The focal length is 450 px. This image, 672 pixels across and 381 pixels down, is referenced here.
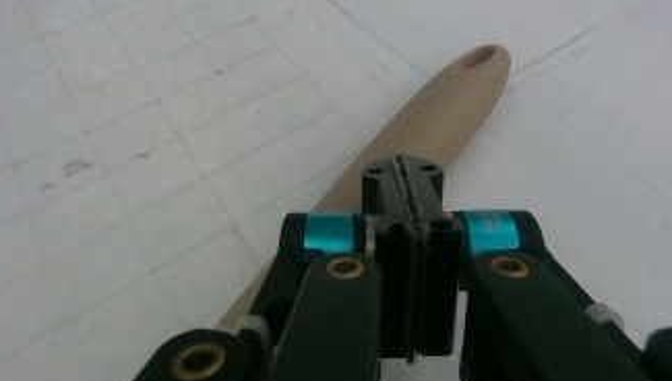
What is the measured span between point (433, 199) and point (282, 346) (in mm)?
38

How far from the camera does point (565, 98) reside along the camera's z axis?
150 millimetres

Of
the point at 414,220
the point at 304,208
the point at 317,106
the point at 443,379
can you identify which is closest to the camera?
the point at 414,220

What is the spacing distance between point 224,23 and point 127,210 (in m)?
0.09

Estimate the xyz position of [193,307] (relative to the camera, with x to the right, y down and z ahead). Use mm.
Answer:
(-36, 30, 117)

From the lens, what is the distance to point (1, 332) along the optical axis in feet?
0.38

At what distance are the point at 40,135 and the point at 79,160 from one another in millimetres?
19

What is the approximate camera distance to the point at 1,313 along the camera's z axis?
11.8 centimetres

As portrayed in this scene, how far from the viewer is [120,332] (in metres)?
0.11

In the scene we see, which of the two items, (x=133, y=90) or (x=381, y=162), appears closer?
(x=381, y=162)

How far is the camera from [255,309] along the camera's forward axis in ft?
0.23

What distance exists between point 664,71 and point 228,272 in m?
0.16

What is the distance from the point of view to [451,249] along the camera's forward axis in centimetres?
7.1

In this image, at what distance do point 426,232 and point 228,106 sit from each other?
103mm

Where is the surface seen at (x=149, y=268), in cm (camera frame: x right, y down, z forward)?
(-5.0, 2.1, 12.3)

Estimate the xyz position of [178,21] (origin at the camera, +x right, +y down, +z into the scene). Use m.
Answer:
(-0.062, -0.067, 0.178)

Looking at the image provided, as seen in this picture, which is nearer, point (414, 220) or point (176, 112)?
point (414, 220)

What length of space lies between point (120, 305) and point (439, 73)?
4.49 inches

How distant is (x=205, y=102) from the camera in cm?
15.4

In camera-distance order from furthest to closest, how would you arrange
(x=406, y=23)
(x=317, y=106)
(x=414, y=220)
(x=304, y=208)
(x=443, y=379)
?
(x=406, y=23) → (x=317, y=106) → (x=304, y=208) → (x=443, y=379) → (x=414, y=220)

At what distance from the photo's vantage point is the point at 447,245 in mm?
71

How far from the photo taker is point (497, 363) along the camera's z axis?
2.37 inches

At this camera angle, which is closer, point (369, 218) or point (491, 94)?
point (369, 218)
